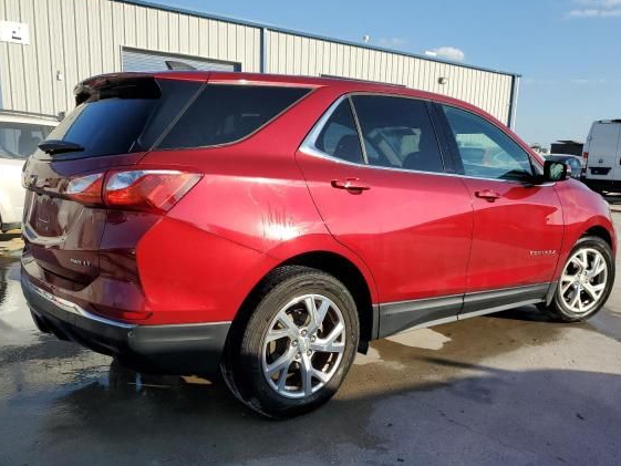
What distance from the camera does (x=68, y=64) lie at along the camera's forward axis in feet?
38.4

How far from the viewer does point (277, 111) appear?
9.12ft

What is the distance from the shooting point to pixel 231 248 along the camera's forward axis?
2447mm

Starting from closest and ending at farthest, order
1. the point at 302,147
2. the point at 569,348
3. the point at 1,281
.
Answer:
the point at 302,147 → the point at 569,348 → the point at 1,281

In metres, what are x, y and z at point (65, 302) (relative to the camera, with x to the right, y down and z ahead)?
(-1.16, 0.33, 2.57)

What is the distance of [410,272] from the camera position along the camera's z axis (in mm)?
3178

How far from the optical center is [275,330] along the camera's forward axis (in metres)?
2.73

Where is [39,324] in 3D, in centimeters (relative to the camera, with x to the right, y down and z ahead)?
(-146, 50, 293)

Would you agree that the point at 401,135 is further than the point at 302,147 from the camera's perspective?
Yes

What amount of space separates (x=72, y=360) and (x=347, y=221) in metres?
2.11

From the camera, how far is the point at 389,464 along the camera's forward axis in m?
2.45

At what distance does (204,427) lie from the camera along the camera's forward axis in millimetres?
2742

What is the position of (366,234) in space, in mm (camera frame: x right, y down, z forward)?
(306, 6, 2910)

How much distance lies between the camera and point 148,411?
2900 mm

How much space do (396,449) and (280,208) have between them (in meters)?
1.29

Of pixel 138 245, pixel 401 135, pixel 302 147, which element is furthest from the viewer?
pixel 401 135

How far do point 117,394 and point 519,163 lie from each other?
3126mm

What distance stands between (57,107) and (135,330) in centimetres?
1103

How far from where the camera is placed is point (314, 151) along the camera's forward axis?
2813 mm

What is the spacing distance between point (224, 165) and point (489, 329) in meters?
2.92

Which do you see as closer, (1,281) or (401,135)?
(401,135)

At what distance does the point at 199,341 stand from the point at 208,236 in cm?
49

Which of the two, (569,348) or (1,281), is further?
(1,281)
